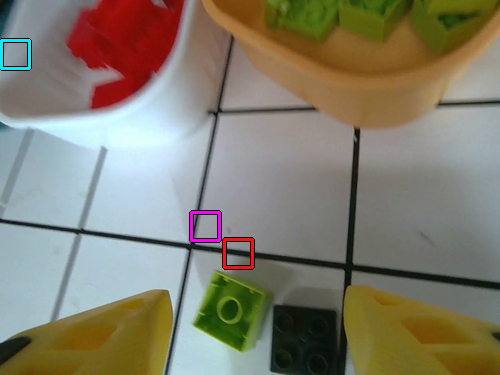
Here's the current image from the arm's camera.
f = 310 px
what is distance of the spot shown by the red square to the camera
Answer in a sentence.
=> Looking through the camera, the spot shown by the red square is about 192 mm away.
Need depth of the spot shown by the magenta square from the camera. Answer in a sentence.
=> The distance from the camera to the spot shown by the magenta square is 205 mm.
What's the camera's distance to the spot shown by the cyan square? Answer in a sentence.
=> Relative to the camera, the spot shown by the cyan square sits at a depth of 236 mm.
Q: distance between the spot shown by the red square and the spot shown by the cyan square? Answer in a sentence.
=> A straight line from the spot shown by the red square to the spot shown by the cyan square would be 229 mm long.
